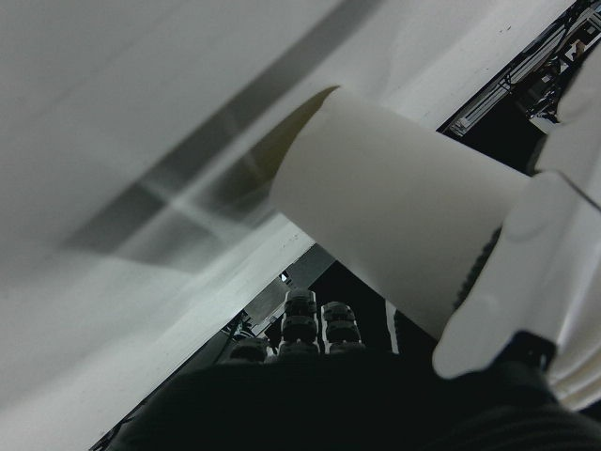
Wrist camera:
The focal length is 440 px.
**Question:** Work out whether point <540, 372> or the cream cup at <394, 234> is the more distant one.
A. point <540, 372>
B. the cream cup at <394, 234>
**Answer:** B

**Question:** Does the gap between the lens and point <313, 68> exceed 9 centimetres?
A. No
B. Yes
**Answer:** B

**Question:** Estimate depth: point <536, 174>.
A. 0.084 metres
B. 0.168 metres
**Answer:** A

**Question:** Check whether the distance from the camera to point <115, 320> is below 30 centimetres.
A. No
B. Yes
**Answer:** B

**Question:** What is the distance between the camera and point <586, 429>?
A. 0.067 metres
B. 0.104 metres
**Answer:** A

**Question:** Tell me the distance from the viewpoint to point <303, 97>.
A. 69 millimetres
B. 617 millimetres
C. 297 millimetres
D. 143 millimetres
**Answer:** D

